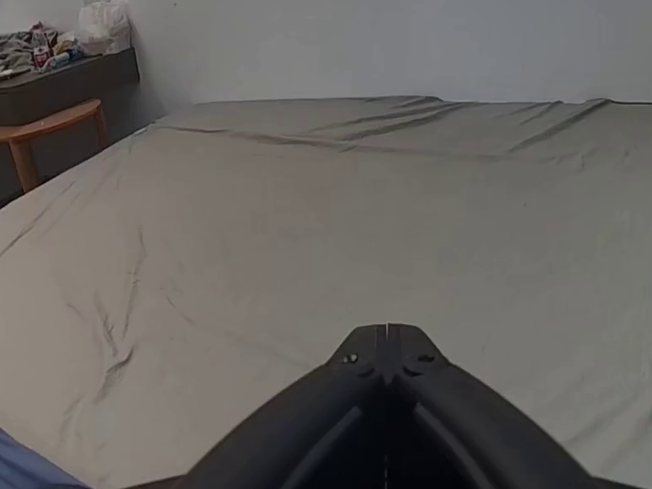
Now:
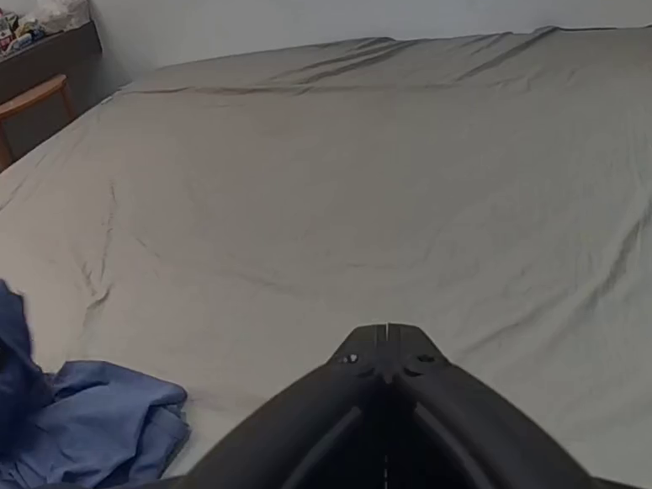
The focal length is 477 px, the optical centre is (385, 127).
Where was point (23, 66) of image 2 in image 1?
[57, 86]
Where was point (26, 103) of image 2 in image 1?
[57, 125]
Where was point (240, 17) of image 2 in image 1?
[284, 61]
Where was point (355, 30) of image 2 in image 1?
[402, 87]
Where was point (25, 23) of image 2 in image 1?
[64, 41]
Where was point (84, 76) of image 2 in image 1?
[120, 103]
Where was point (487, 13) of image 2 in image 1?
[538, 80]
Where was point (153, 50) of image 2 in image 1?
[193, 84]
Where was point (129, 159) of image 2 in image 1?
[160, 202]
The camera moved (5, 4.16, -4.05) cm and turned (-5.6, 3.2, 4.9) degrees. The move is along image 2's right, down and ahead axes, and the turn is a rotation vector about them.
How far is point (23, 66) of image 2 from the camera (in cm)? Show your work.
In image 1: (57, 86)
Lens distortion: too large to triangulate
Depth by eye ≈ 135.7 cm
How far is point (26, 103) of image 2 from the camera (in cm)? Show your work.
In image 1: (57, 125)
Lens distortion: too large to triangulate
Depth by eye ≈ 124.1 cm
